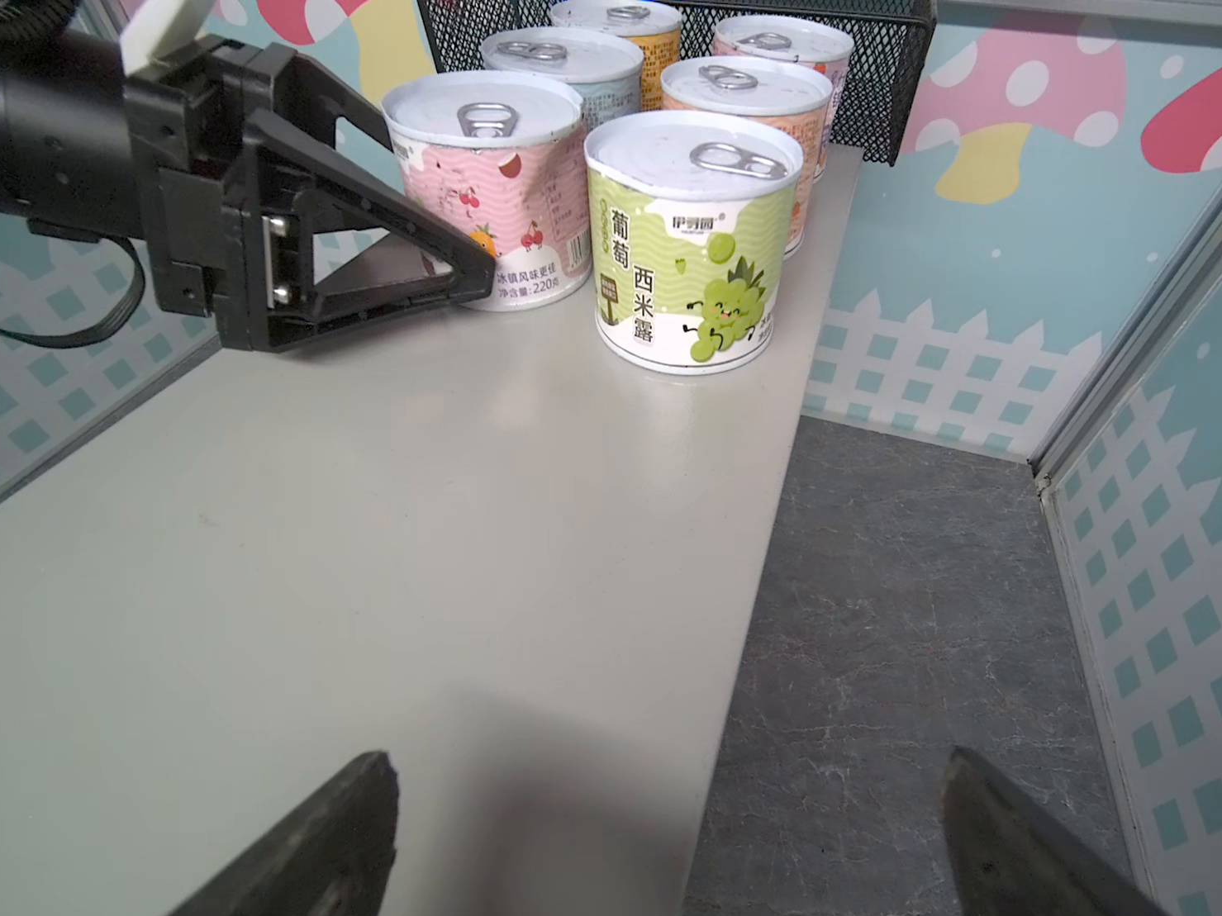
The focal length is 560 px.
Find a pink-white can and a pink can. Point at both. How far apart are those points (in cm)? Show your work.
Pink-white can: pixel (789, 39), depth ≈ 29.7 cm
Pink can: pixel (486, 132), depth ≈ 19.5 cm
Gap in the image plane ≈ 16.7 cm
Depth gap = 29.7 - 19.5 = 10.2 cm
Straight-line distance = sqrt(gap in the image plane^2 + depth gap^2) = sqrt(16.7^2 + 10.2^2) = 19.6 cm
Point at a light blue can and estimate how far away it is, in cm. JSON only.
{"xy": [579, 56], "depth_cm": 26.2}
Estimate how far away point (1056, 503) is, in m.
0.700
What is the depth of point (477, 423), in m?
0.188
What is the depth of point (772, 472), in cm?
17.9
